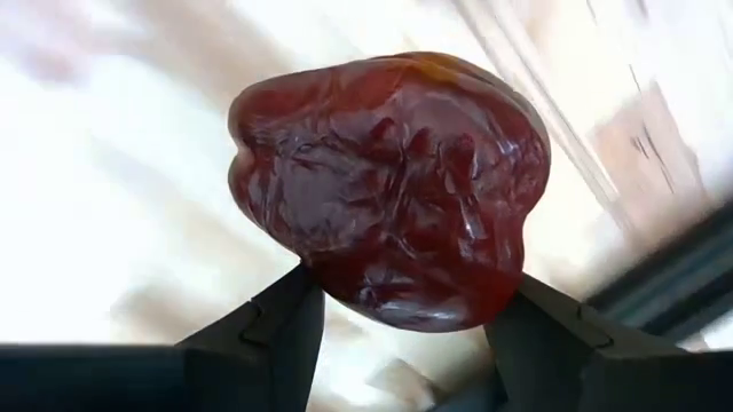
Prompt: How much deeper does pixel (188, 291) sit in the image than the dark red fruit at (389, 188)? No need to be exact.
Response: 129 mm

Prompt: If I'm looking through this camera, how far away is pixel (527, 261)? No need to be exact.
Response: 234 mm

Prompt: Tell me the distance between pixel (527, 261) and the dark red fruit at (389, 188). No need to be exact.
Response: 187 mm

Prompt: What is the depth value of pixel (351, 174)? No need to be exact.
Response: 79 mm

Prompt: pixel (71, 171) vs pixel (236, 355), which is further away
Response: pixel (71, 171)

